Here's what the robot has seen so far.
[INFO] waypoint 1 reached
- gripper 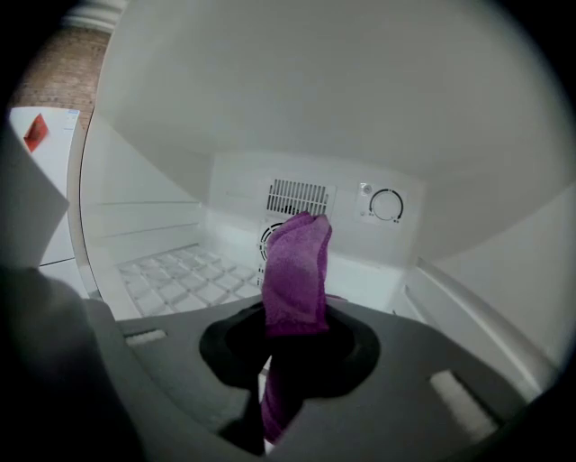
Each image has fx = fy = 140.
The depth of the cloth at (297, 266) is 3.5 inches.
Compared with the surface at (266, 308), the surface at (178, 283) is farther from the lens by 1.9 inches.
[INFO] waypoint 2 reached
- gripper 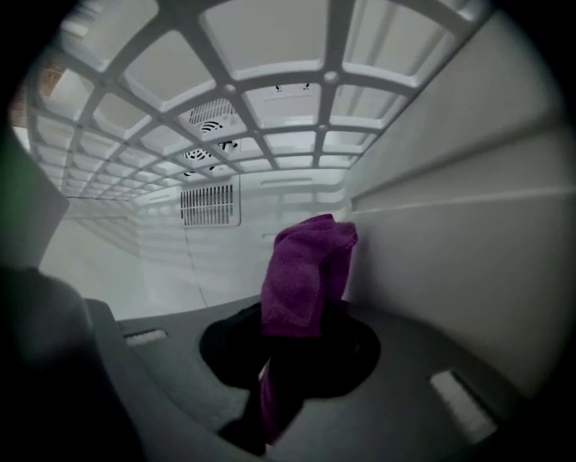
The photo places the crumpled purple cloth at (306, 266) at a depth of 3.4 inches.
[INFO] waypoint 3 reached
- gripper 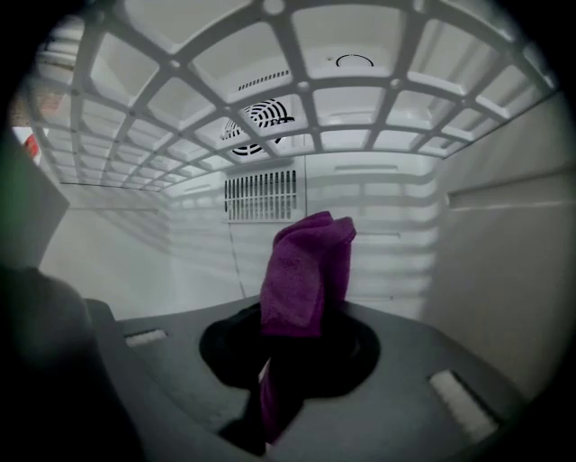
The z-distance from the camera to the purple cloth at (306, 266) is 3.4 inches.
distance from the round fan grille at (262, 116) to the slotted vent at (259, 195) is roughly 3.1 inches
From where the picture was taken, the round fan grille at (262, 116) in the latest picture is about 4.2 inches away.
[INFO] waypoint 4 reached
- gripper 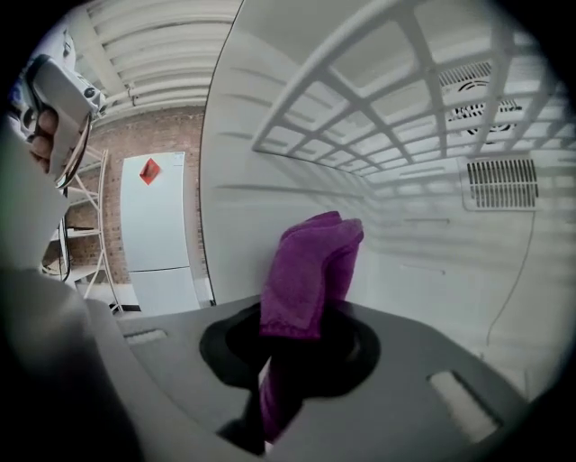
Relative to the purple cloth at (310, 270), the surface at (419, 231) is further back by 1.9 inches.
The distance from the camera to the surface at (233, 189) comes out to 3.4 inches.
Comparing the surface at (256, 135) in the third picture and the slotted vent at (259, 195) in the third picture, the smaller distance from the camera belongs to the surface at (256, 135) in the third picture.
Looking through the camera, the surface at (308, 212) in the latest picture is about 4.7 inches away.
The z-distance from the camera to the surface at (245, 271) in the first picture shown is 7.5 inches.
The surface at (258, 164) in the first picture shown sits 7.0 inches from the camera.
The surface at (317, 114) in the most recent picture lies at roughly 4.9 inches from the camera.
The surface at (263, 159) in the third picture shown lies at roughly 4.0 inches from the camera.
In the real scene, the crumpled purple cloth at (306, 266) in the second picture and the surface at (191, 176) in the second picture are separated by 5.8 inches, point to point.
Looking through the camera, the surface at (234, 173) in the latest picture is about 3.4 inches away.
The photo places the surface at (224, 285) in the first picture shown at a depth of 5.9 inches.
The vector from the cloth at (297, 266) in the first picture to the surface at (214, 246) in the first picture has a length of 8.0 inches.
